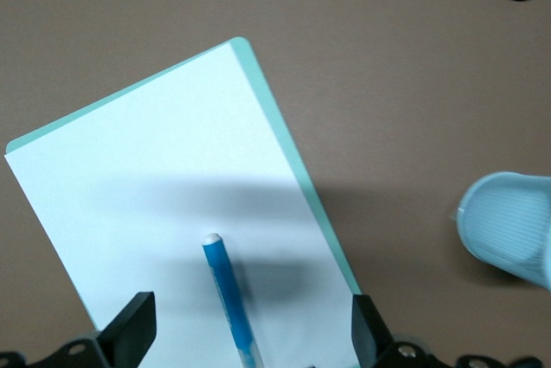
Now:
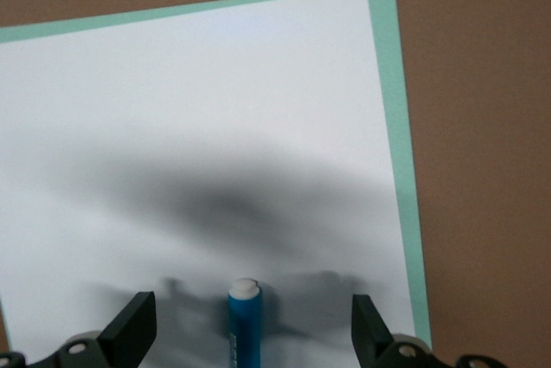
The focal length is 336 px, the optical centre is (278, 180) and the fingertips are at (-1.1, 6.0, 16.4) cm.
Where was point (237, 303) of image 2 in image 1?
[207, 247]
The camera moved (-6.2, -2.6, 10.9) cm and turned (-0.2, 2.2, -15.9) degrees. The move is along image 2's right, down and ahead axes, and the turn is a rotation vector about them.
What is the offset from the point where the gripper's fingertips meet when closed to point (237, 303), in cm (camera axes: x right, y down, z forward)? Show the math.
In image 1: (207, 247)
Lens distortion: small
Without the rotation = (207, 247) rotated by (0.2, -2.2, 15.9) degrees = (178, 222)
Shift in y = 222 - 303 = -81 px
Pixels from centre = 222 - 180 = 42 px
Depth = (focal length × move down - pixels from centre × move ahead) / shift = (336 × (-2.6) - 42 × 10.9) / (-81) = (-873.6 - 457.8) / (-81) = -1331.4 / (-81) = 16.4 cm
Right of the camera = (x - centre x) × depth / focal length = (237 - 278) × 16.4 / 336 = -2.0 cm
Down from the camera = (y - centre y) × depth / focal length = (303 - 180) × 16.4 / 336 = 6.0 cm
From the fingertips = (right, down, depth) - fingertips = (-2.0, 6.0, 16.4) - (-1.1, 6.0, 16.4) = (-0.9, 0.0, 0.0) cm
Would the fingertips close on that exact spot? yes
